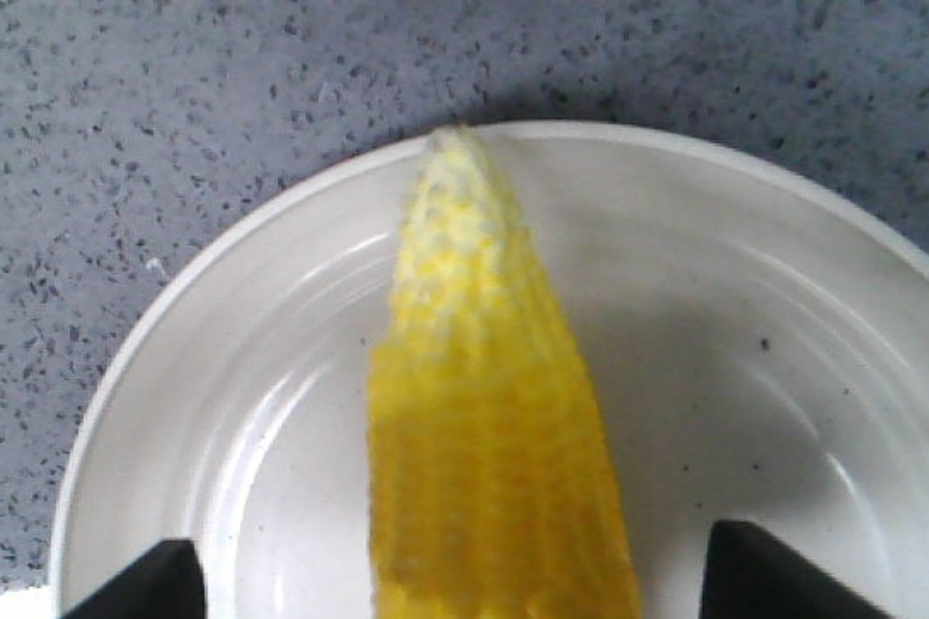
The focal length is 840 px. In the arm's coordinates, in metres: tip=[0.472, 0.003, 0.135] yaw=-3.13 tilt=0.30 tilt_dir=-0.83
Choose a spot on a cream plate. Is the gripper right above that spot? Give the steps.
Cream plate: at (800, 379)
Spot straight below the gripper: (456, 576)
Gap right in the picture ≈ 0.057 m
Gap up in the picture ≈ 0.022 m
Picture right, in the arm's axes = (cos(yaw), sin(yaw)) = (cos(-3.13), sin(-3.13)) = (-1.000, -0.012)
Picture up, in the arm's axes = (-sin(yaw), cos(yaw)) = (0.012, -1.000)
Move = gap right · picture right + gap up · picture up = 0.057 · (-1.000, -0.012) + 0.022 · (0.012, -1.000) = (-0.057, -0.023) m
Target = tip + move = (0.472, 0.003) + (-0.057, -0.023) = (0.415, -0.020) m
Distance to move = √((-0.057)² + (-0.023)²) = 0.061 m
Lined up (within 0.02 m)? 0.061 ≥ 0.02, so no
